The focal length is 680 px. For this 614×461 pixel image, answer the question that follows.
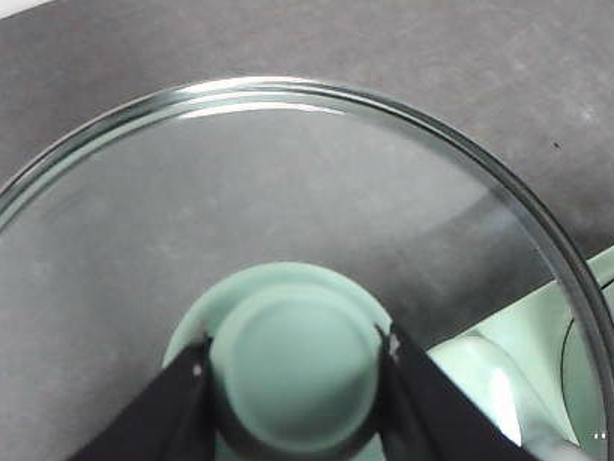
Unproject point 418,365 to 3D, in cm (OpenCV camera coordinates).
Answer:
(1.7, 2.0, 10.4)

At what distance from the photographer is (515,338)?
1.280 feet

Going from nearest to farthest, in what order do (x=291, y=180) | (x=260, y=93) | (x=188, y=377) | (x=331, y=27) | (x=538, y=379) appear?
(x=188, y=377), (x=260, y=93), (x=538, y=379), (x=291, y=180), (x=331, y=27)

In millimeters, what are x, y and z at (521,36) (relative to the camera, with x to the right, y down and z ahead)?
(172, -155, 541)

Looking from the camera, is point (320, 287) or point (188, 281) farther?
point (188, 281)

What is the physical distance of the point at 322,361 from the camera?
10.9 centimetres

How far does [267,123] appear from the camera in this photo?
19.74 inches

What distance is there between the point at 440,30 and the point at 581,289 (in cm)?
41.0

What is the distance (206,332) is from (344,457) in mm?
31

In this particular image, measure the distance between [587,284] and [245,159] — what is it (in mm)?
342

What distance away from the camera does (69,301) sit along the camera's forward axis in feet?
1.436

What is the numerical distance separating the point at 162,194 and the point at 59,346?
4.68 inches

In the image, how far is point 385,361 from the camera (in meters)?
0.110

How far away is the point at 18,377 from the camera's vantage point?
0.417 meters

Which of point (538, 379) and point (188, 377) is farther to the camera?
point (538, 379)

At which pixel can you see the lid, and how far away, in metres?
(258, 280), 0.120 metres

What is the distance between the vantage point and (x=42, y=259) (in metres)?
0.445

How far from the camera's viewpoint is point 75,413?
412mm
